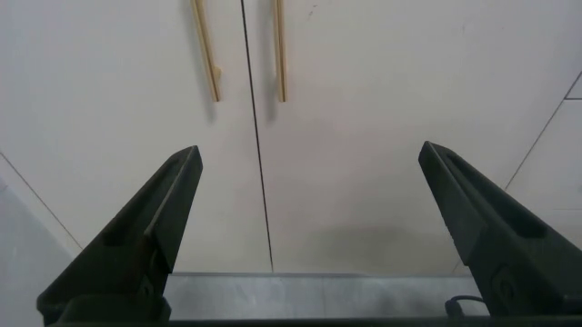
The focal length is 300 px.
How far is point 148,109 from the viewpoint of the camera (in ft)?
1.299

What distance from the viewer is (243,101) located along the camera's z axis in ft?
1.270

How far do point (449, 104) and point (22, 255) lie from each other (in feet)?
2.453

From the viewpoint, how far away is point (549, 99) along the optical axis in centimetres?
38.3

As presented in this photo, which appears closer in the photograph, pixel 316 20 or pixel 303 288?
pixel 316 20

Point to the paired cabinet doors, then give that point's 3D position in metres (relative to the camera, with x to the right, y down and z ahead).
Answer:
(382, 136), at (0.133, -0.043, 0.425)

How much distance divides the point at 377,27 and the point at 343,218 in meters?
0.338

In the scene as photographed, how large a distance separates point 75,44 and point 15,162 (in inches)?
10.17

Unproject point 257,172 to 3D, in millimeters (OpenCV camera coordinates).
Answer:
(-50, 9, 474)

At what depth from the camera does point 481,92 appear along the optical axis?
0.376m

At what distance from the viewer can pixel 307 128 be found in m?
0.416

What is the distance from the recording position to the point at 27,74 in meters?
0.362

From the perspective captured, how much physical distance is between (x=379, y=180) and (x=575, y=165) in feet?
0.997

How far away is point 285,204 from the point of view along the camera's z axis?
1.732 feet

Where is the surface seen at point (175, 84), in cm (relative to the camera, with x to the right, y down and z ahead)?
(-14.3, -10.4, 37.1)

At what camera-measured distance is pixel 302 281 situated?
31.45 inches

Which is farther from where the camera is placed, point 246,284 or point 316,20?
point 246,284

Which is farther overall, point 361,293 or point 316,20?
point 361,293
